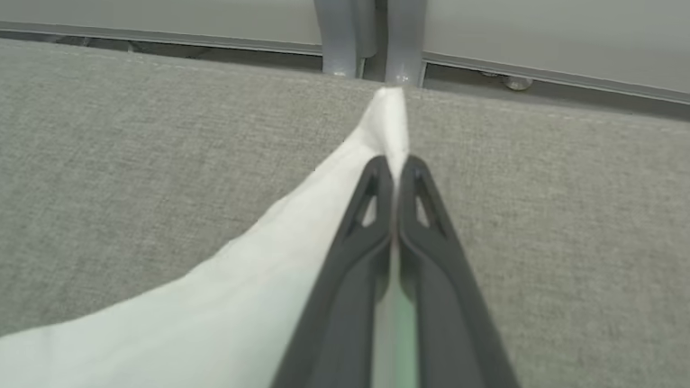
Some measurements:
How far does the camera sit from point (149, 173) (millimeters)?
180 millimeters.
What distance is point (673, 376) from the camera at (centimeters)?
12.7 centimeters.
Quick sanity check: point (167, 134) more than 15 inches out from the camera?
No.
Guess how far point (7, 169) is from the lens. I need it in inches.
7.3 inches.
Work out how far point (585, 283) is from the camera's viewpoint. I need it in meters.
0.144 meters.
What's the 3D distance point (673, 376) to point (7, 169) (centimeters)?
24.6 centimeters.
